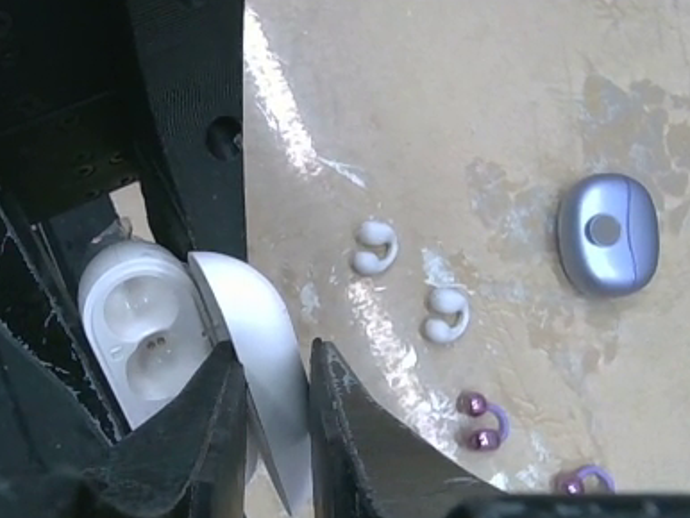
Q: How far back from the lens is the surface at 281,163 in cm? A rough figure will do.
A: 37 centimetres
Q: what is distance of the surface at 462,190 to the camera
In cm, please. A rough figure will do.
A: 38 centimetres
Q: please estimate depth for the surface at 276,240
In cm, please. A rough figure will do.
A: 36 centimetres
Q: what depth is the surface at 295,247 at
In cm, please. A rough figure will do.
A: 36 centimetres
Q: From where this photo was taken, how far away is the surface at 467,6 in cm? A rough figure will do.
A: 40 centimetres
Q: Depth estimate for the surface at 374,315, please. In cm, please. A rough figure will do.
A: 36 centimetres
